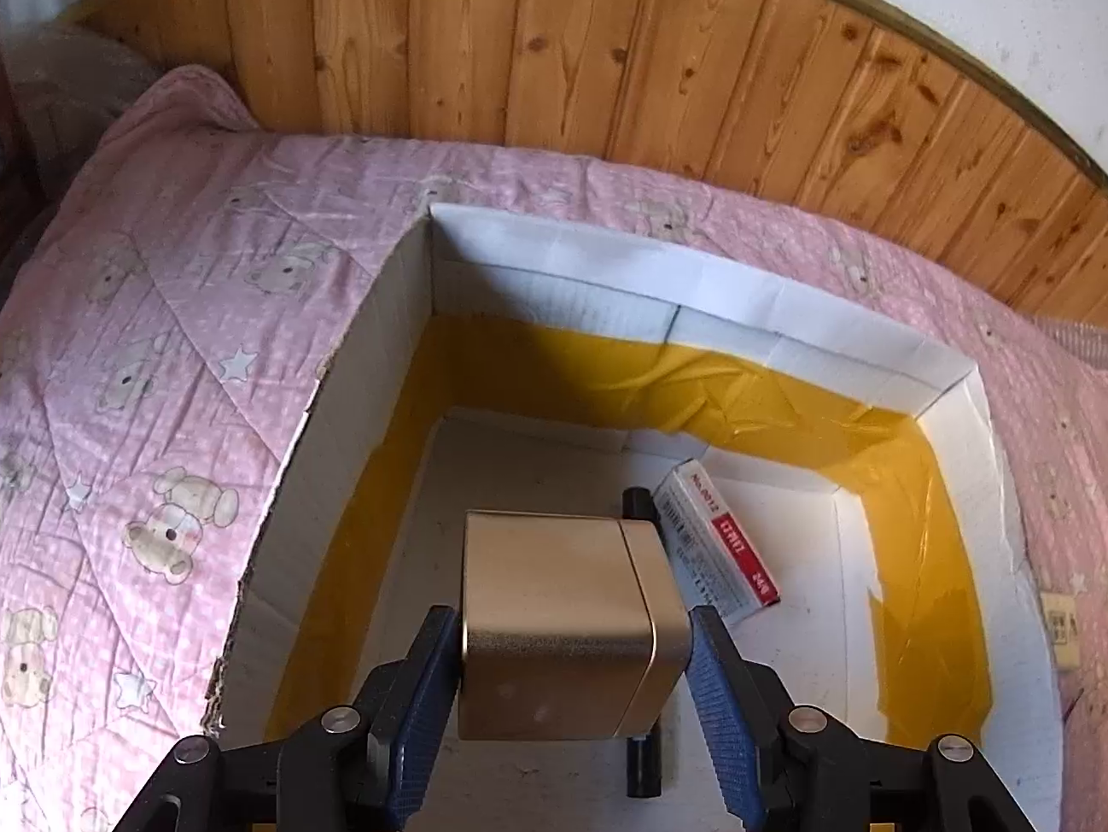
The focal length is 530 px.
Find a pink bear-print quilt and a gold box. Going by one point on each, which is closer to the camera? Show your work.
Pink bear-print quilt: at (133, 428), depth ≈ 22.5 cm
Gold box: at (564, 624), depth ≈ 10.8 cm
Comparison: 10.8 < 22.5
Answer: gold box
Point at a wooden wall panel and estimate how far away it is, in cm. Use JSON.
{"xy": [662, 61], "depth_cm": 31.9}
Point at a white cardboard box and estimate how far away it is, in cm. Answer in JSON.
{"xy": [662, 274], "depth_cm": 16.4}
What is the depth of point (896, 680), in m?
0.19
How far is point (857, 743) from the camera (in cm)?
6.7
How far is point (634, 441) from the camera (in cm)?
25.0
